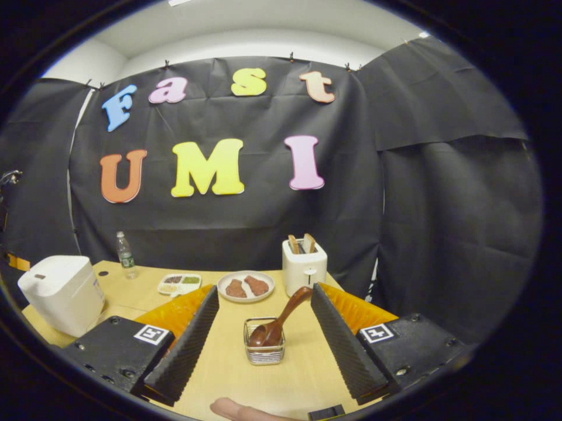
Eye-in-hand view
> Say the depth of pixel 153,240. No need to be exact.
74cm, roughly.
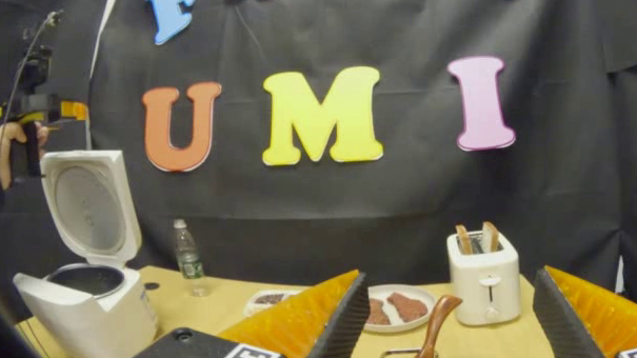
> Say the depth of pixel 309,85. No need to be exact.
96cm, roughly.
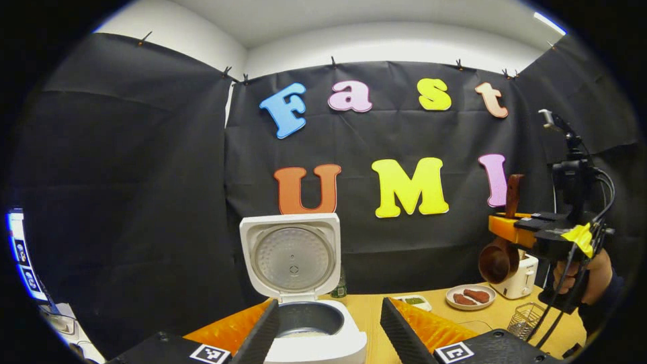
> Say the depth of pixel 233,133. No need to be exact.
107cm, roughly.
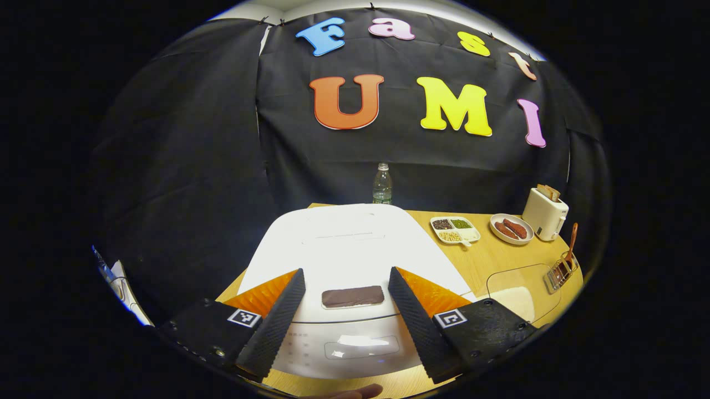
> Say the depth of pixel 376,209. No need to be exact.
31cm, roughly.
